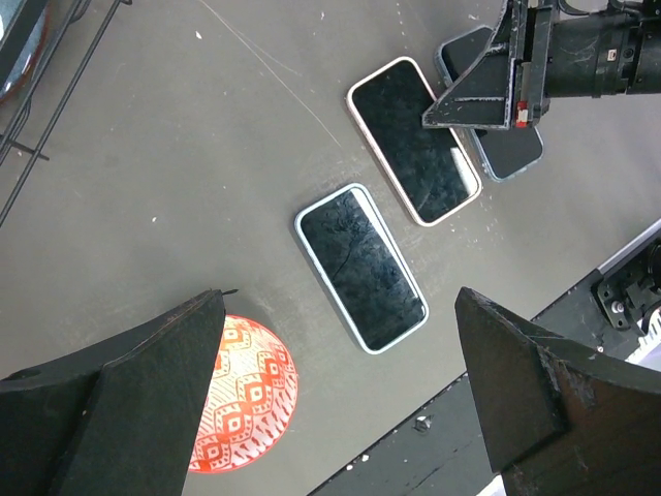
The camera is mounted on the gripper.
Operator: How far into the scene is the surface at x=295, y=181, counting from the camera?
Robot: Estimated at 367 mm.
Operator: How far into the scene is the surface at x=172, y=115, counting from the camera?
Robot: Estimated at 336 mm.
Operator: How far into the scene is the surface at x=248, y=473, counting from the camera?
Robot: Estimated at 361 mm.
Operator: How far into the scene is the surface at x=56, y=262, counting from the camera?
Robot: Estimated at 315 mm.
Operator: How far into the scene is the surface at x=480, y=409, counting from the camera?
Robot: Estimated at 123 mm.
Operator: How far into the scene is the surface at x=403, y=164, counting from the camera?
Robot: Estimated at 388 mm.
